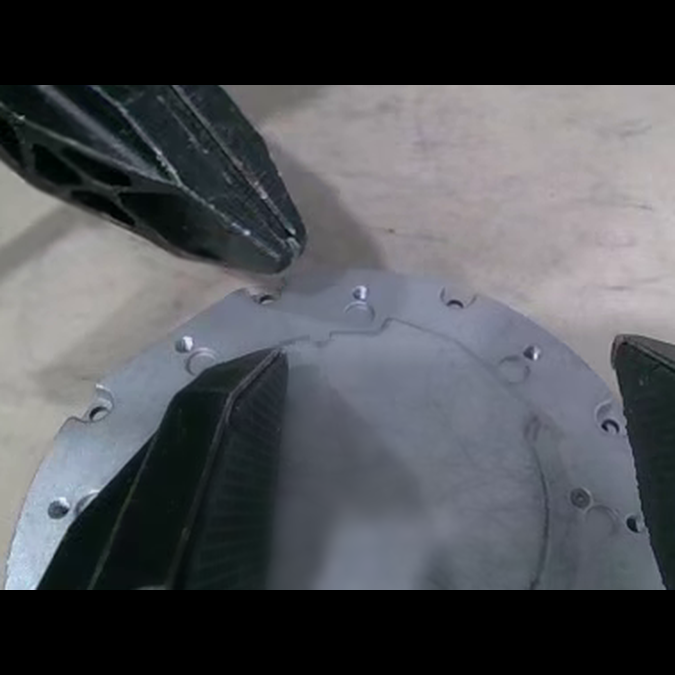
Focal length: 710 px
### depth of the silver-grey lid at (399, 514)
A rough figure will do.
~0.10 m.

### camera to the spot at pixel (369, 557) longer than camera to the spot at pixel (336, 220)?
Nope.

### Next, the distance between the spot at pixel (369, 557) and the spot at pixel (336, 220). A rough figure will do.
~0.09 m.

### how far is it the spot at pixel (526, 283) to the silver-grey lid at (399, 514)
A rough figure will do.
~0.07 m.

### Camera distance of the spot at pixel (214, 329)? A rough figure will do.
~0.12 m.

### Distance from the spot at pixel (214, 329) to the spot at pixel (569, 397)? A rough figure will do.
~0.06 m.

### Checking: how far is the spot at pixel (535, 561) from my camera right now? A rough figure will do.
~0.10 m.

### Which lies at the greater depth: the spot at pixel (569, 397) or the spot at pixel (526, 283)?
The spot at pixel (526, 283).

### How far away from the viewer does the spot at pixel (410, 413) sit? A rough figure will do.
~0.11 m.

